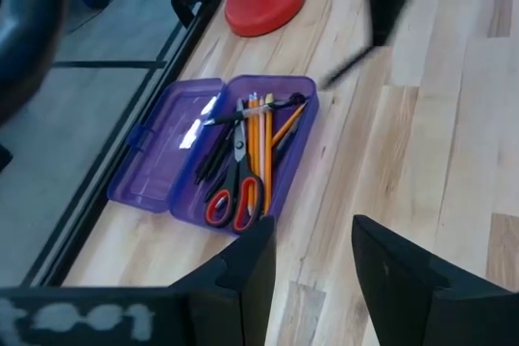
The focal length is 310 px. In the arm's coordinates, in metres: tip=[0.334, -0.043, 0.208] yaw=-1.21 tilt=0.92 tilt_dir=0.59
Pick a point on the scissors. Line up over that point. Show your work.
Scissors: pixel (227, 203)
Going straight down, the gripper lands at: (367, 311)
Gap right in the picture: about -0.151 m
Gap up in the picture: about 0.127 m
Picture right, in the arm's axes = (cos(yaw), sin(yaw)) = (cos(-1.21), sin(-1.21)) = (0.353, -0.936)
Picture up, in the arm's axes = (-sin(yaw), cos(yaw)) = (0.936, 0.353)
Move = gap right * picture right + gap up * picture up = -0.151 * (0.353, -0.936) + 0.127 * (0.936, 0.353) = (0.066, 0.186) m
New position = tip + move = (0.334, -0.043) + (0.066, 0.186) = (0.400, 0.143) m
Length of the move = sqrt(0.066^2 + 0.186^2) = 0.197 m
Lined up already (within 0.02 m)? 0.197 >= 0.02, so no
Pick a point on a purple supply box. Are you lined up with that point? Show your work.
Purple supply box: pixel (153, 185)
Going straight down, the gripper lands at: (367, 311)
Gap right in the picture: about -0.279 m
Gap up in the picture: about 0.177 m
Picture right, in the arm's axes = (cos(yaw), sin(yaw)) = (cos(-1.21), sin(-1.21)) = (0.353, -0.936)
Picture up, in the arm's axes = (-sin(yaw), cos(yaw)) = (0.936, 0.353)
Move = gap right * picture right + gap up * picture up = -0.279 * (0.353, -0.936) + 0.177 * (0.936, 0.353) = (0.067, 0.324) m
New position = tip + move = (0.334, -0.043) + (0.067, 0.324) = (0.401, 0.281) m
Length of the move = sqrt(0.067^2 + 0.324^2) = 0.331 m
Lined up (within 0.02 m)? 0.331 >= 0.02, so no
